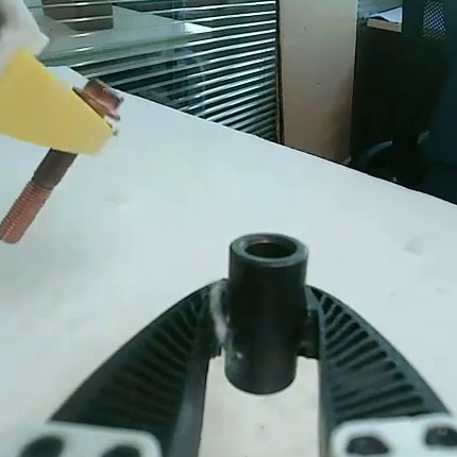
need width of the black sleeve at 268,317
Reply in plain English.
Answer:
2.4 centimeters, roughly.
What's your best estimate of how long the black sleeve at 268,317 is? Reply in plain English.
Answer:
Roughly 4.2 centimeters.
